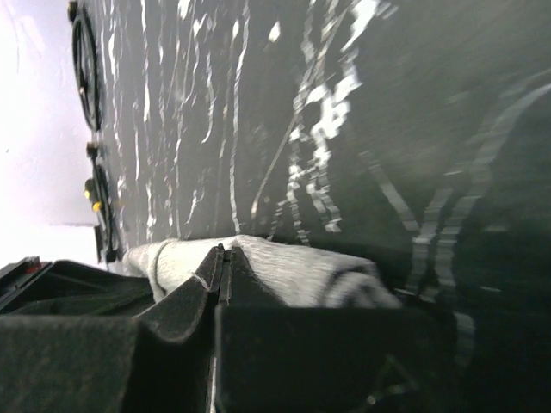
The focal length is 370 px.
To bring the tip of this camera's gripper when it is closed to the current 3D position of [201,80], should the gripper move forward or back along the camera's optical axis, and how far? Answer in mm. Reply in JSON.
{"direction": "forward", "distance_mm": 20}

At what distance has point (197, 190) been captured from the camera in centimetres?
19.4

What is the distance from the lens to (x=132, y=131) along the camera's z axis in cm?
31.3

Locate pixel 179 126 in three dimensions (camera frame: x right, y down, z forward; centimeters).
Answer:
(-5.4, -4.5, 20.4)

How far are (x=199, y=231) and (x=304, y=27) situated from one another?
0.127 m

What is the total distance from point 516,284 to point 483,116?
29 mm

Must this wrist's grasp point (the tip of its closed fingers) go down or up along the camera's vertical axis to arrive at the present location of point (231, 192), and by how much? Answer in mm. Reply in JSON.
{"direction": "up", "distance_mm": 25}

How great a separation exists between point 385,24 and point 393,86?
0.013 metres

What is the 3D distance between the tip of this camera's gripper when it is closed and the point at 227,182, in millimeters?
32

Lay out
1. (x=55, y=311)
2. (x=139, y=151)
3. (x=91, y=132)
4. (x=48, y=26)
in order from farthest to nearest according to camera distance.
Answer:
(x=91, y=132), (x=48, y=26), (x=139, y=151), (x=55, y=311)

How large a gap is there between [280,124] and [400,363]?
96 millimetres

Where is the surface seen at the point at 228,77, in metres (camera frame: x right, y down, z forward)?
(-0.018, -0.050, 0.144)

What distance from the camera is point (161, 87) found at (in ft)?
0.722

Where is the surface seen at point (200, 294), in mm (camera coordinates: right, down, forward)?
(-19, 22, 91)

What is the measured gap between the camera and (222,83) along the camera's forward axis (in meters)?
0.150

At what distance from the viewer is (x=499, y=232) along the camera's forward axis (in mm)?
67

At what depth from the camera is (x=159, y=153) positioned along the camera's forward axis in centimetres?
24.7

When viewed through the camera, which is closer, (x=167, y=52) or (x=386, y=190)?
(x=386, y=190)

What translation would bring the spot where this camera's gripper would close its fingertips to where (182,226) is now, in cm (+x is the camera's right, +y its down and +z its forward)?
(-3.8, -0.7, 8.0)

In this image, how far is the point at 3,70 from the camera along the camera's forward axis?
0.505 metres

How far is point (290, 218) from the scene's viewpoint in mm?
122

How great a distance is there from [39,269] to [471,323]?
274 millimetres

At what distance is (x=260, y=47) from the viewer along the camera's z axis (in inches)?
4.81

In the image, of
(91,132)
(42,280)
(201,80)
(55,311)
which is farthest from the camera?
(91,132)

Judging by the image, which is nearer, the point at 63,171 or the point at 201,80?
the point at 201,80

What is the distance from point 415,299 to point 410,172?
0.028m

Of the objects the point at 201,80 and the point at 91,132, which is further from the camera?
the point at 91,132
